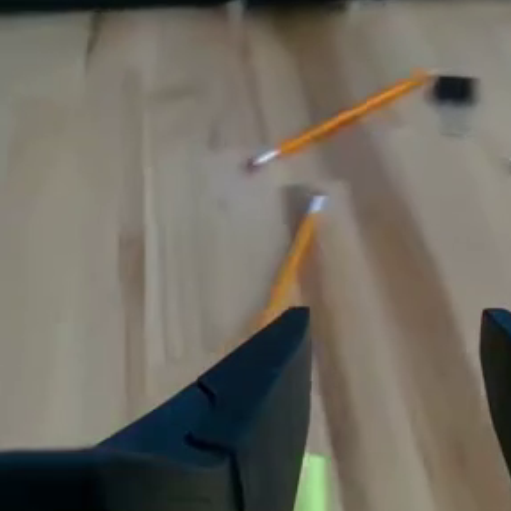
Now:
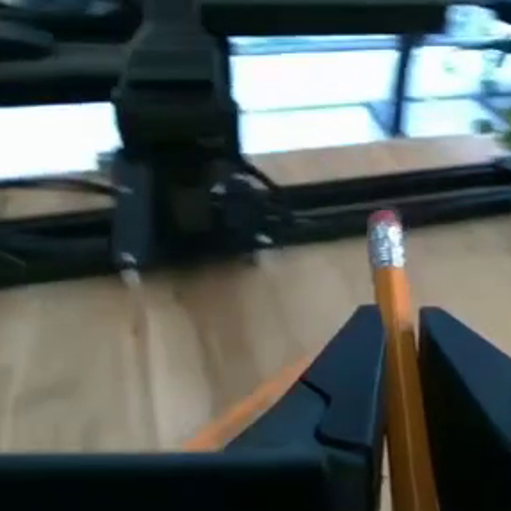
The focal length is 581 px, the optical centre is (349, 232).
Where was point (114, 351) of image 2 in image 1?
[226, 70]
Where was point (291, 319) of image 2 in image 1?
[378, 60]
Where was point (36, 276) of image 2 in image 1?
[150, 2]
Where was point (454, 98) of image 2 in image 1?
out of view
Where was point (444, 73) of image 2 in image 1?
out of view
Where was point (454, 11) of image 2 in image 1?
out of view
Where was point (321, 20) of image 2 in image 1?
out of view
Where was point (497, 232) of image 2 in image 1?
out of view
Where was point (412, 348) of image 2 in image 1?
on the gripper
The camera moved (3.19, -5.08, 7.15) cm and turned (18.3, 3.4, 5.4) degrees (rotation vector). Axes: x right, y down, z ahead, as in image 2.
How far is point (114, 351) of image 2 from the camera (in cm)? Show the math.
Same point in image 1: (226, 70)
Lens distortion: small
Corrected for the turn = (226, 70) rotated by (-18.3, -3.4, -5.4) degrees = (188, 272)
Shift in y = 272 - 351 = -79 px
Pixels from centre = 272 - 232 = 40 px
Depth = (focal length * move down - pixels from centre * move ahead) / shift = (581 * (-5.08) - 40 * 7.15) / (-79) = (-2951.48 - 286) / (-79) = -3237.48 / (-79) = 41.0 cm
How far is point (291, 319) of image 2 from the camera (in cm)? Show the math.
Same point in image 1: (378, 60)
Lens distortion: small
Corrected for the turn = (378, 60) rotated by (-18.3, -3.4, -5.4) degrees = (336, 250)
Shift in y = 250 - 319 = -69 px
Pixels from centre = 250 - 232 = 18 px
Depth = (focal length * move down - pixels from centre * move ahead) / shift = (581 * (-5.08) - 18 * 7.15) / (-69) = (-2951.48 - 128.7) / (-69) = -3080.18 / (-69) = 44.6 cm
